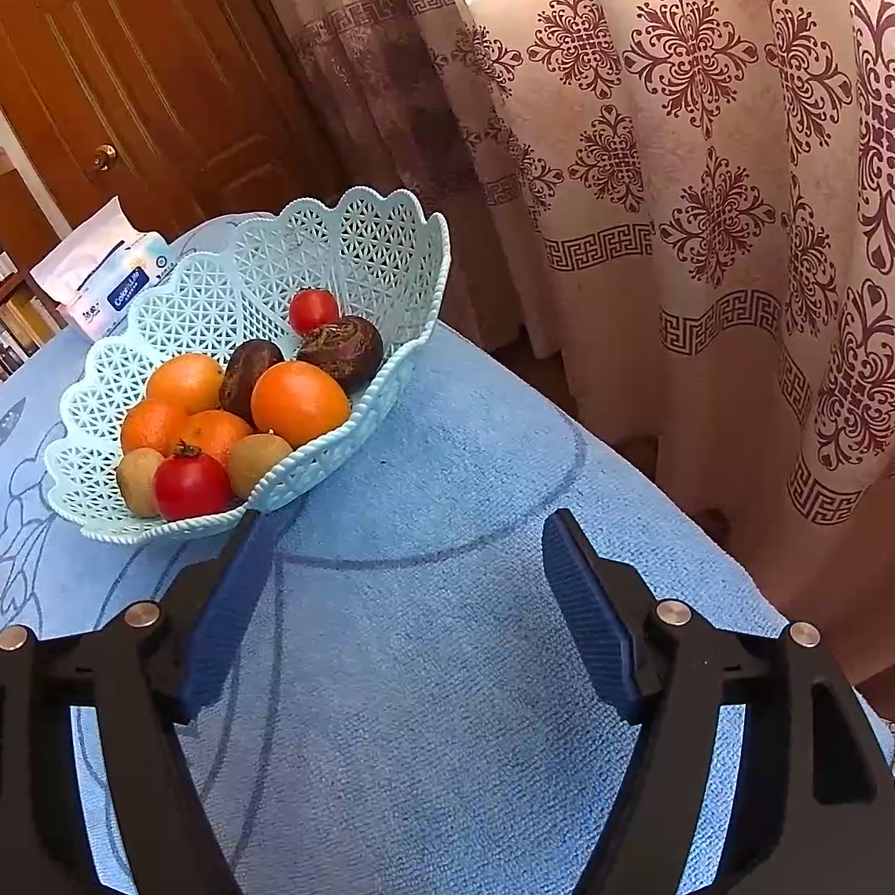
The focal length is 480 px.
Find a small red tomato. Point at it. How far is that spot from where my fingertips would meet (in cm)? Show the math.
Where the fingertips would meet: pixel (408, 527), depth ≈ 12.9 cm
Small red tomato: pixel (314, 306), depth ≈ 24.5 cm
Forward = object depth - fingertip depth = 24.5 - 12.9 = 11.6 cm
Right of the fingertips ≈ -4.7 cm
Down from the fingertips ≈ -8.2 cm
Straight-line distance = √(forward² + right² + down²) = √(11.6² + (-4.7)² + (-8.2)²) = 15.0 cm
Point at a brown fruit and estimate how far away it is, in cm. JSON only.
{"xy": [258, 452], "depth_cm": 16.3}
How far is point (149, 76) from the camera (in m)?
0.924
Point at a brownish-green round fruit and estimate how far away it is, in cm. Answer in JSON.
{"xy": [345, 350], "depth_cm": 20.7}
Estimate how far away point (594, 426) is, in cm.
83.9
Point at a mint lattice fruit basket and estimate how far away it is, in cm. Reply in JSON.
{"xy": [384, 257], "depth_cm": 24.2}
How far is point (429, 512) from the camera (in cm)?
15.9
